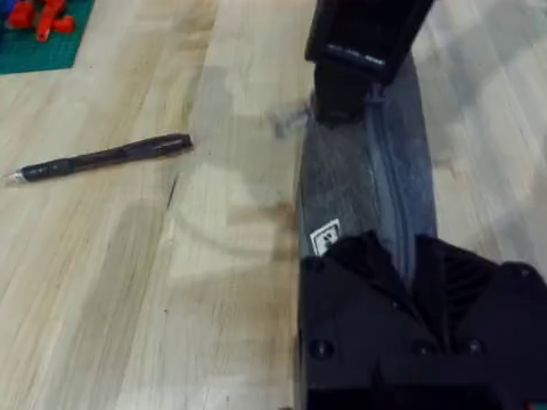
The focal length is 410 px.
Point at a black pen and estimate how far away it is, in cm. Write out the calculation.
Pixel: (101, 157)
Endpoints: (3, 177), (191, 140)
Size in the image = sqrt((191 - 3)**2 + (177 - 140)**2) = 192 px
Physical size ~ 14.9 cm
Distance from the camera = focal length * physical size / size in the image = 410 * 14.9 / 192 = 31.8 cm
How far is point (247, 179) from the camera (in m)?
0.31
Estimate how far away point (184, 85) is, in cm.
38.3
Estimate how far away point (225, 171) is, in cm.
32.0
